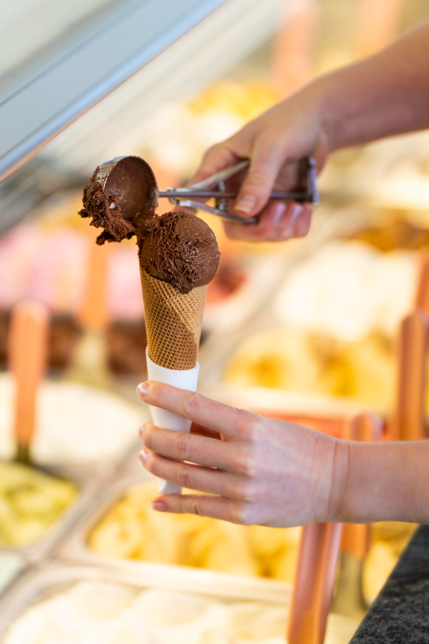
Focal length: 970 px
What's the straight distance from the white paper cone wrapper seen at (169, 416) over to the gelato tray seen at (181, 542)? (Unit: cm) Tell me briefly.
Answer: My estimate is 35.5 centimeters.
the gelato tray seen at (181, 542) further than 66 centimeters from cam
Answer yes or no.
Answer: Yes.
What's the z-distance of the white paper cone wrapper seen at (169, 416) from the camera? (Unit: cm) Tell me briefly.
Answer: Somewhere near 76.0 centimeters.
